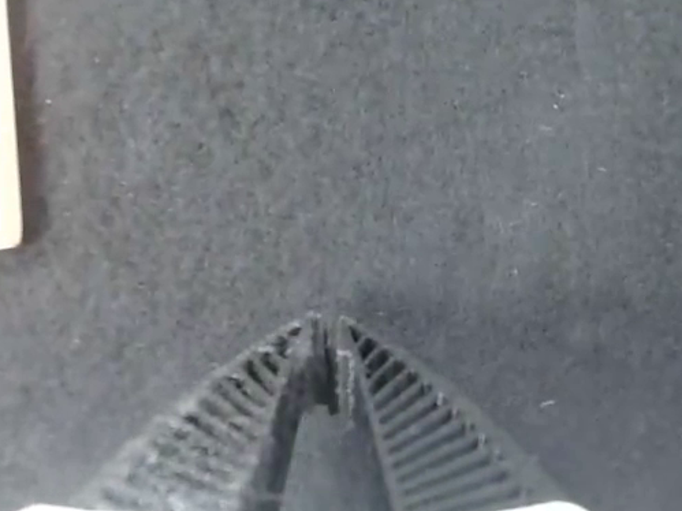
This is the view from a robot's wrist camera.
estimated depth of pixel (582, 164) ... 137mm
range to pixel (196, 314) ... 139mm
pixel (503, 201) depth from viewpoint ... 137mm
pixel (306, 313) depth value ... 139mm
lens-to-pixel (555, 385) distance ... 134mm
